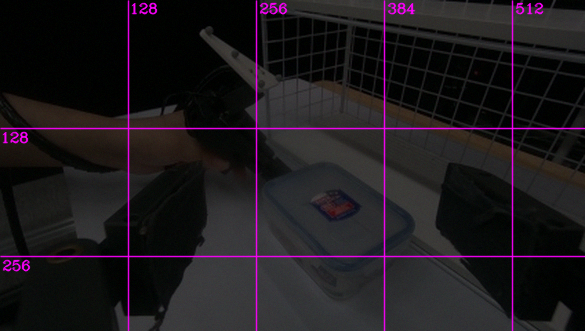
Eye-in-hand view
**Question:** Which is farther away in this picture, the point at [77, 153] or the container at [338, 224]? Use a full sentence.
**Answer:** Of the point at [77, 153] and the container at [338, 224], the one sitting further away is the point at [77, 153].

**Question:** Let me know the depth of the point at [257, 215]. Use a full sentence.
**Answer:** The estimated depth of the point at [257, 215] from the camera is 324 mm.

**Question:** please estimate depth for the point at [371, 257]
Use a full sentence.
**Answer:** In camera coordinates, the point at [371, 257] has a depth of 213 mm.

